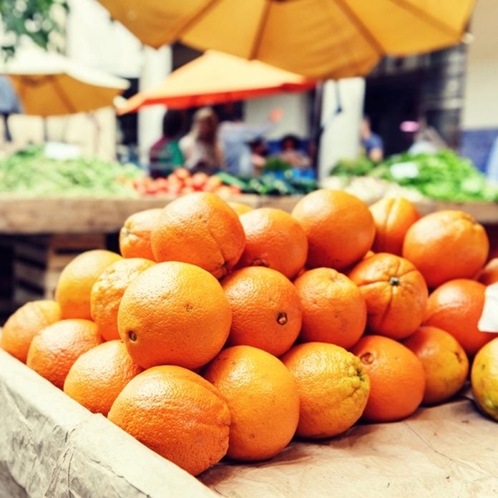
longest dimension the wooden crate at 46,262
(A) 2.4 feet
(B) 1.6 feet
(B) 1.6 feet
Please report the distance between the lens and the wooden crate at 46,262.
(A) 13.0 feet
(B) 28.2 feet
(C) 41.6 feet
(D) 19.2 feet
(A) 13.0 feet
